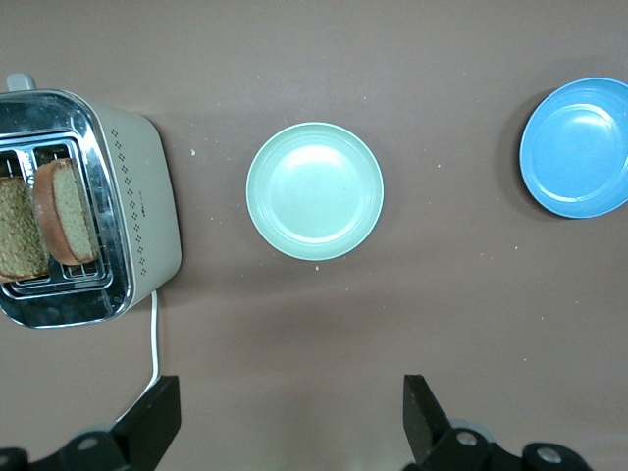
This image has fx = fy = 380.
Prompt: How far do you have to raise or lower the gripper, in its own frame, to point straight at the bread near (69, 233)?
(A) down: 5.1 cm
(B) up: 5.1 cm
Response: B

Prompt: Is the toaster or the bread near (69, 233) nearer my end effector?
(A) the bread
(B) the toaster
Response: A

